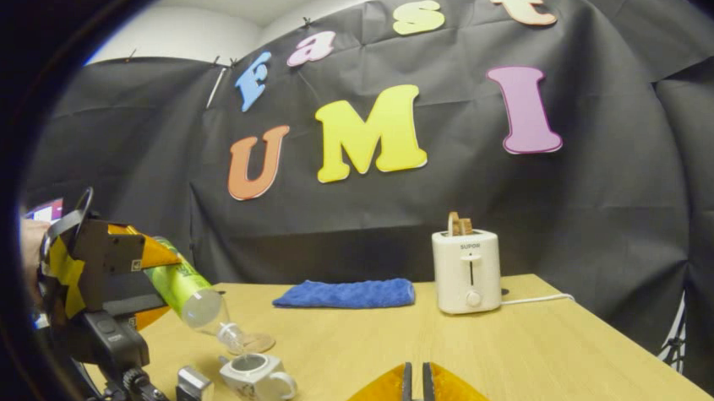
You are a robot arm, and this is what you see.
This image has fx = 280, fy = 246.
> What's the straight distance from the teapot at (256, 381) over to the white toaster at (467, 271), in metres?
about 0.394 m
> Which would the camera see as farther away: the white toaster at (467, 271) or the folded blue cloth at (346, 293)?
the folded blue cloth
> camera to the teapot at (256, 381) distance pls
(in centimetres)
about 18.9 cm
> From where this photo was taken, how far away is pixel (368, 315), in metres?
about 0.511 m
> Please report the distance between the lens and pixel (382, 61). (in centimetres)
about 87.2 cm
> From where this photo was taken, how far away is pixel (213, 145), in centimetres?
about 119.8 cm
